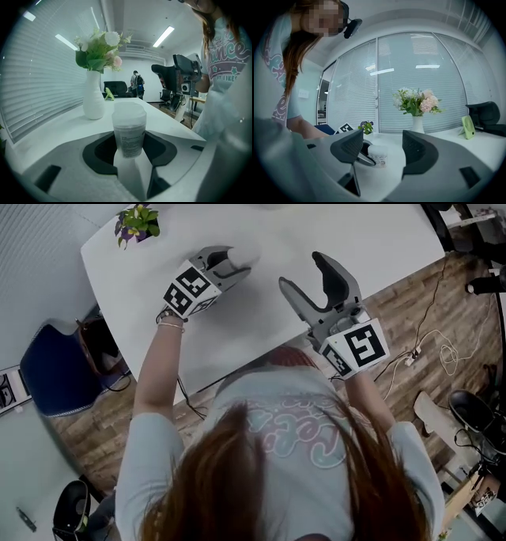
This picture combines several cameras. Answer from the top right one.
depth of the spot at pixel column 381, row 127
about 59.3 centimeters
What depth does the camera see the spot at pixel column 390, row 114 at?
about 58.1 centimeters
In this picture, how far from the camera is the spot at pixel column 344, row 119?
about 76.1 centimeters
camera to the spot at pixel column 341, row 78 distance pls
about 91.0 centimeters
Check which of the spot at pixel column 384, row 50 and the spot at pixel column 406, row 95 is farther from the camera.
the spot at pixel column 384, row 50
